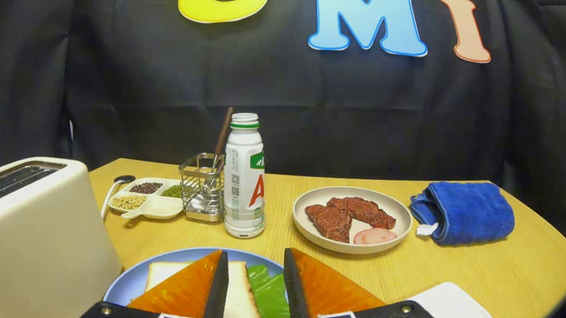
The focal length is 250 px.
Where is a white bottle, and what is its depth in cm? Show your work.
Location: (244, 182)
Edge pixels: (224, 175), (263, 175)
Size in the image = 263 - 224 = 39 px
Real size: about 5.4 cm
Depth = focal length * real size / size in the image = 250 * 5.4 / 39 = 34.6 cm
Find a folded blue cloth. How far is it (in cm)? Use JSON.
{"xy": [463, 213], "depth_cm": 29.3}
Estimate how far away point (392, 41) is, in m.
0.575
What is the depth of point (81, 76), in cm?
68.2
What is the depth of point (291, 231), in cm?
38.7
